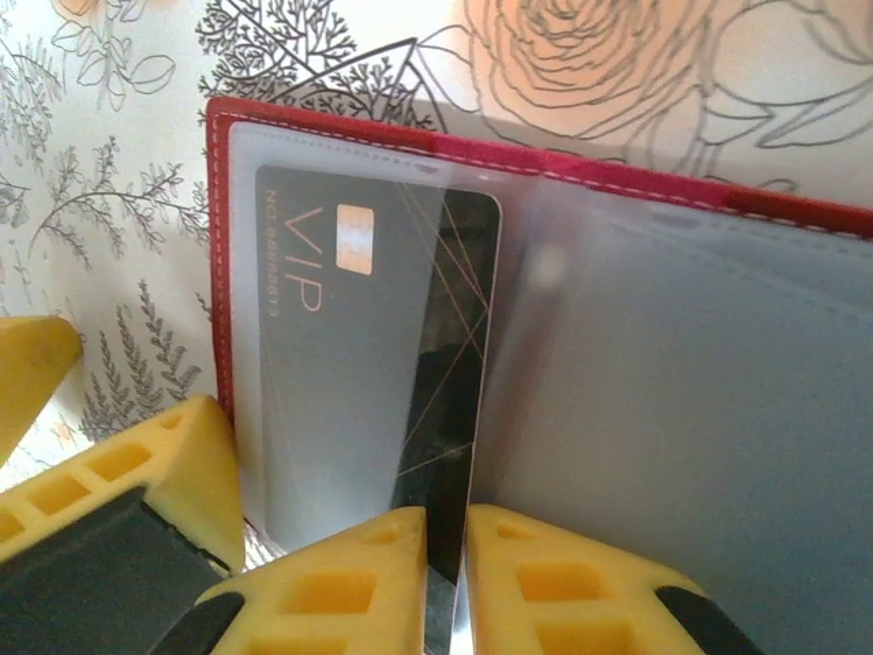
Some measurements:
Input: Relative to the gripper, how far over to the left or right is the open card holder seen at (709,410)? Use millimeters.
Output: 34 right
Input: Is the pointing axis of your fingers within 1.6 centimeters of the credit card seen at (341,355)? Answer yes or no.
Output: no
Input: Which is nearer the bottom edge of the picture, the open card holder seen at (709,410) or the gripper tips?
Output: the gripper tips
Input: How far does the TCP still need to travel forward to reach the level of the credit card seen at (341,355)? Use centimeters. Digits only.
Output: 2.3
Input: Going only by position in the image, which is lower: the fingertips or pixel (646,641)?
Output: pixel (646,641)
